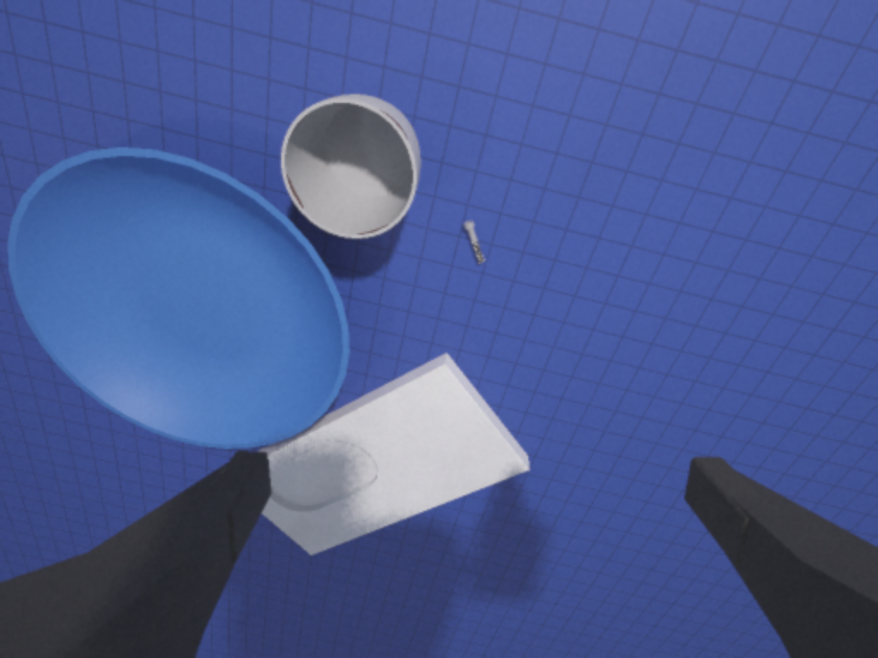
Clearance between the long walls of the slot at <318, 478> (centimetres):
4.1 centimetres
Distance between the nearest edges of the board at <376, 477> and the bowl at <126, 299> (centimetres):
2.1 centimetres
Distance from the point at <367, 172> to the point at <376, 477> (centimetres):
17.6 centimetres
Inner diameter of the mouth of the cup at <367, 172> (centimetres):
4.4 centimetres
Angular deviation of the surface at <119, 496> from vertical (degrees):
90 degrees
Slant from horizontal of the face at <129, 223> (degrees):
21 degrees
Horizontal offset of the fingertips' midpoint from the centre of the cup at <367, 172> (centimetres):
6.5 centimetres
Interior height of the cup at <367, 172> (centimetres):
3.4 centimetres
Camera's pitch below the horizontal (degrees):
58 degrees
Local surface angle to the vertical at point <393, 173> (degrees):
90 degrees
